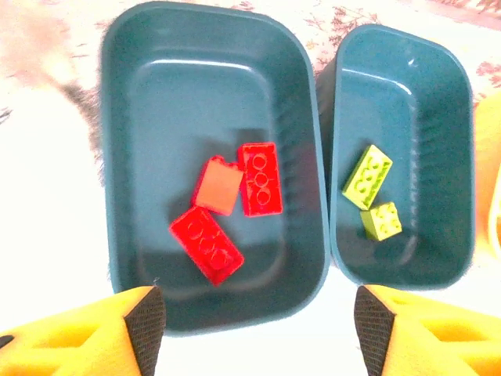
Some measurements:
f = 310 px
Prompt: If the light green brick at pixel (364, 183) were pushed to the right in the image, would it end up nearer the photo's centre?
A. yes
B. no
Response: B. no

Prompt: If x were measured leftward from the right edge, which of the light green brick at pixel (364, 183) and the image centre would have the higher x, the centre or the object?
A. the centre
B. the object
Response: A. the centre

